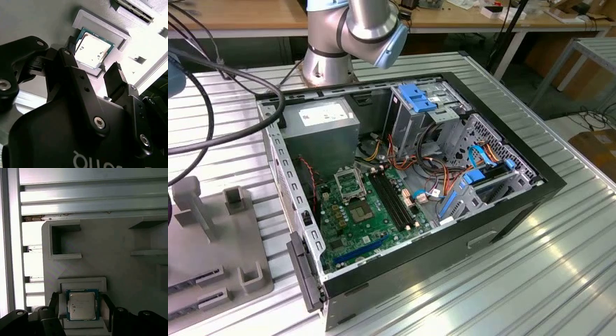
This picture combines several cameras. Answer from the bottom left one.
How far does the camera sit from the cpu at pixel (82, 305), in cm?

Looks like 15.9 cm.

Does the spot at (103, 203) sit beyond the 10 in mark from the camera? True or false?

false

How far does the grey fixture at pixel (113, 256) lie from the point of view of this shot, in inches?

That's 6.9 in.

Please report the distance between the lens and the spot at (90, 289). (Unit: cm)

Approximately 16.3 cm.

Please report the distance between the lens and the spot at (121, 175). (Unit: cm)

Close to 18.4 cm.

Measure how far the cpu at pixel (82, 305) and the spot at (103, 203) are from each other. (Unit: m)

0.130 m or so.

